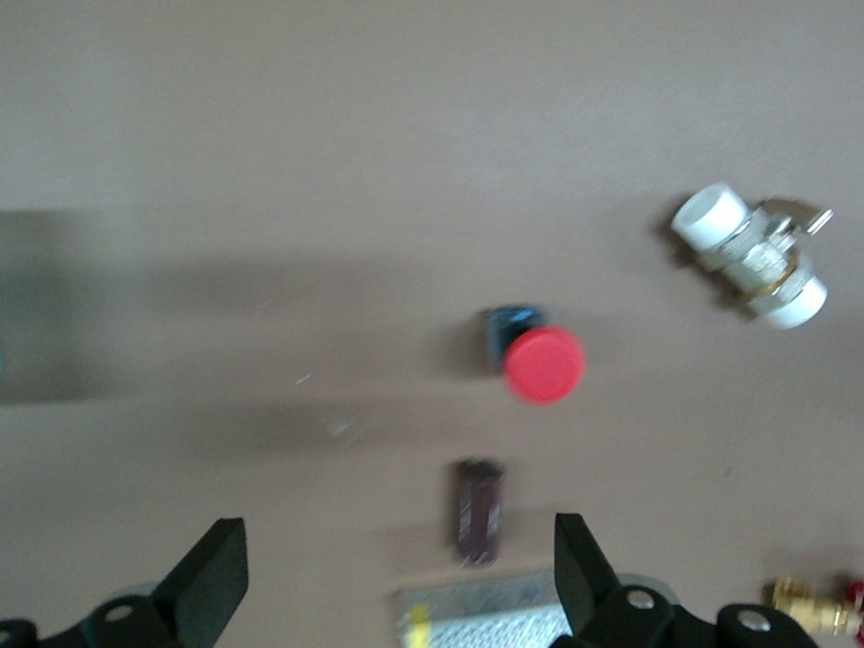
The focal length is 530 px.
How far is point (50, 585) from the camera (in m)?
0.332
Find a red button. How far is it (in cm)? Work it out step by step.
Position in the image: (544, 363)
Edges: (516, 393), (572, 336)
Span in the image = √((572 - 516)² + (393 - 336)²) = 80 px
Actual span ≈ 4.0 cm
Distance from the camera = focal length × actual span / span in the image = 530 × 4.0 / 80 = 26.5 cm
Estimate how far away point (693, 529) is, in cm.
37.4
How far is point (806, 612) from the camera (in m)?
0.382
